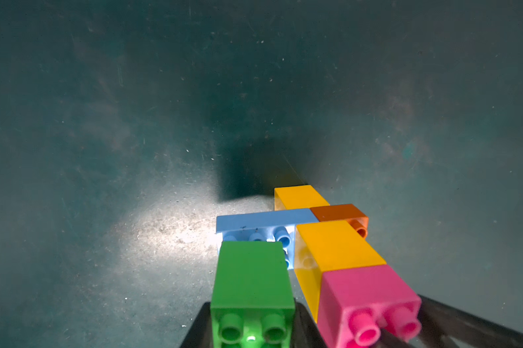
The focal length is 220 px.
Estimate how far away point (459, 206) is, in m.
0.220
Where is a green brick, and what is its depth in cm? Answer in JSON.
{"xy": [252, 306], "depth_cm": 8.1}
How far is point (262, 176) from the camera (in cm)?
17.6
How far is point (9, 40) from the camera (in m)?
0.125
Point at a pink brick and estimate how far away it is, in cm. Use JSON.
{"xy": [369, 301], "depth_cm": 8.8}
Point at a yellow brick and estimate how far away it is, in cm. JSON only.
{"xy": [331, 247], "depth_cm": 11.3}
